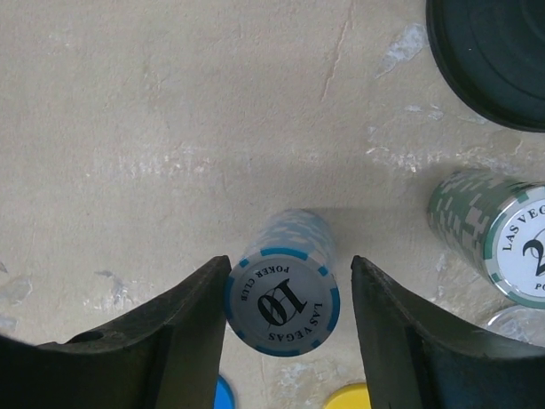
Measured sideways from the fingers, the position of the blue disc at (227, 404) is 3 centimeters left.
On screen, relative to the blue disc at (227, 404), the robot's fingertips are higher.
